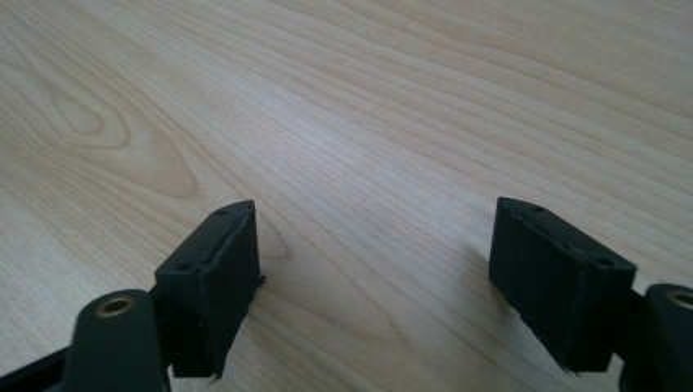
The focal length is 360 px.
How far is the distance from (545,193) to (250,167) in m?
0.103

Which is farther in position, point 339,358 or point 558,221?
point 339,358

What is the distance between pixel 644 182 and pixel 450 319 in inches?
3.50

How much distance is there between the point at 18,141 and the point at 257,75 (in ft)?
0.299

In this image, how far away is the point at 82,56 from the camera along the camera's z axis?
0.155 m

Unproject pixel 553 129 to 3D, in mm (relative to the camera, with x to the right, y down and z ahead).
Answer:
(80, -25, 136)

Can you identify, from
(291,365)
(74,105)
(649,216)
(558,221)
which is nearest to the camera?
(558,221)

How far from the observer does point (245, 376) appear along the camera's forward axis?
95 millimetres

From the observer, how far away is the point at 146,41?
16.0cm

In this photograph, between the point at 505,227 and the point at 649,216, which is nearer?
the point at 505,227

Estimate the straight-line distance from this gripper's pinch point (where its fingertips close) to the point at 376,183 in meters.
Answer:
0.015

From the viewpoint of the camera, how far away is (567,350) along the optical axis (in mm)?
65

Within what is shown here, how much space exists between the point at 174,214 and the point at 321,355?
2.58 inches

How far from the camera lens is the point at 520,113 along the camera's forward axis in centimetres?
14.0

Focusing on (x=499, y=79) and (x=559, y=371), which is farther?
(x=499, y=79)

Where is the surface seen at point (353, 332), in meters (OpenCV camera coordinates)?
(0.002, 0.038, 0.100)

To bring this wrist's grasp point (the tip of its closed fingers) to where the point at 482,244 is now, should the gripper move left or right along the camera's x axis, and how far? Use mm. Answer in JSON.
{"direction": "right", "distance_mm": 35}

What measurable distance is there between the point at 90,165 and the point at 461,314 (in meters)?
0.134

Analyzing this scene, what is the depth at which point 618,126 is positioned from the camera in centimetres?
13.7

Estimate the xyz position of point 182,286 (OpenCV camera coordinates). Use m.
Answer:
(-0.028, 0.016, 0.060)

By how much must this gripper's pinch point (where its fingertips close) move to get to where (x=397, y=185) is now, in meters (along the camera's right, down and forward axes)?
(0.009, -0.010, 0.010)

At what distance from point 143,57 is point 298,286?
0.408 feet

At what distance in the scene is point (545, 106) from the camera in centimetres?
14.1

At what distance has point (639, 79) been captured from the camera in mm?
150

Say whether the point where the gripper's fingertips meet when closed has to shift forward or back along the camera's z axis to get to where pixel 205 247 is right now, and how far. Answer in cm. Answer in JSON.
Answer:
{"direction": "back", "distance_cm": 4.4}

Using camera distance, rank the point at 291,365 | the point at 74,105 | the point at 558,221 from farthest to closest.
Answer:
the point at 74,105 → the point at 291,365 → the point at 558,221

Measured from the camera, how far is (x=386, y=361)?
0.315ft
